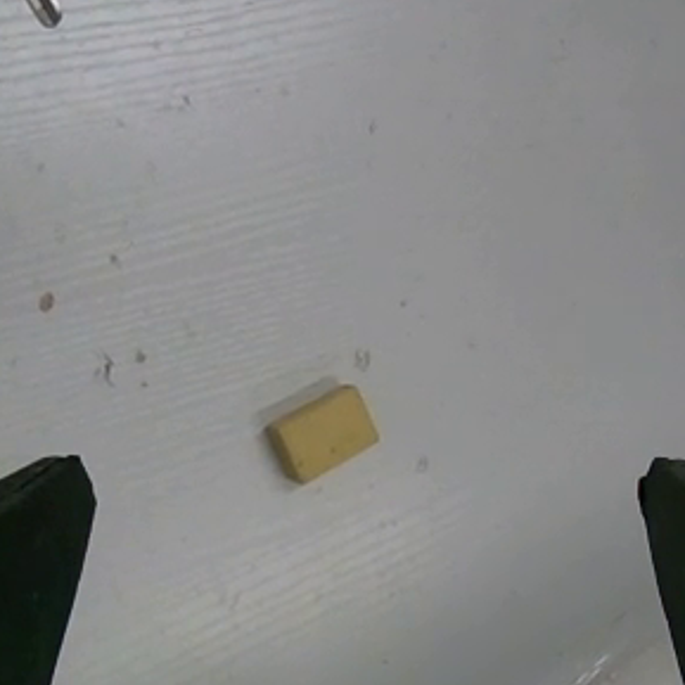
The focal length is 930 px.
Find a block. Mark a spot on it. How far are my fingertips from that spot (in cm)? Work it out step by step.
Where the fingertips would meet: pixel (365, 477), depth ≈ 14.9 cm
Block: pixel (325, 432), depth ≈ 31.5 cm
Forward = object depth − fingertip depth = 31.5 − 14.9 = 16.6 cm
Right of the fingertips ≈ -2.0 cm
Down from the fingertips ≈ 0.3 cm
Distance = √(forward² + right² + down²) = √(16.6² + (-2.0)² + 0.3²) = 16.7 cm
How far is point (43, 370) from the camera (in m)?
0.281
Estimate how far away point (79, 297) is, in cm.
28.5
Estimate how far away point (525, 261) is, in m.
0.368
